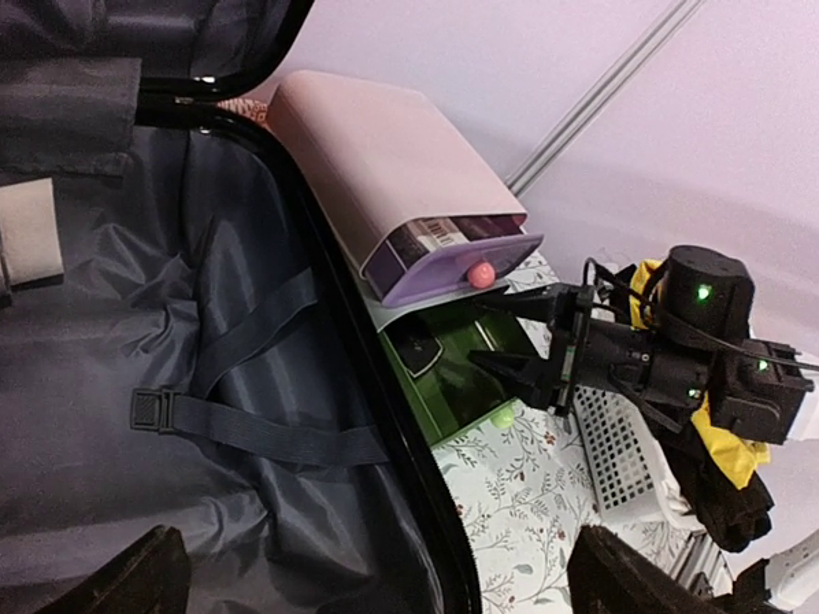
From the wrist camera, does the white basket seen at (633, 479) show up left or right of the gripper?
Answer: The answer is right.
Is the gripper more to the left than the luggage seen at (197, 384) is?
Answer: No
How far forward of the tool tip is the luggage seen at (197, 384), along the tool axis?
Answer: Approximately 17.6 cm.
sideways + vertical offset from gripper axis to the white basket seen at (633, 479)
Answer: It's 27.2 cm to the right and 24.8 cm down.
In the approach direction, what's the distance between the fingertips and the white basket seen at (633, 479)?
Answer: 25.5 cm in the pointing direction.
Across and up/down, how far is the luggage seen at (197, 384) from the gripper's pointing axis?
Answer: Aligning the claw with the luggage seen at (197, 384) in the gripper's own frame takes 11.6 cm to the left and 7.0 cm down.
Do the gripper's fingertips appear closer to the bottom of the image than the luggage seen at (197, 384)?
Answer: Yes.
